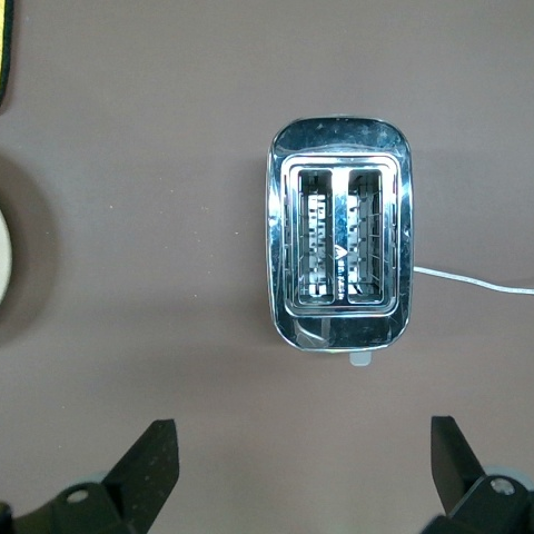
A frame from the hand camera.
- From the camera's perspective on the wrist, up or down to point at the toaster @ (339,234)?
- Needs to go up.
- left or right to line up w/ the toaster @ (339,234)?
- I'd say right.
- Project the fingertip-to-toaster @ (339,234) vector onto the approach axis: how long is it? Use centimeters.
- Approx. 29.3 centimeters.
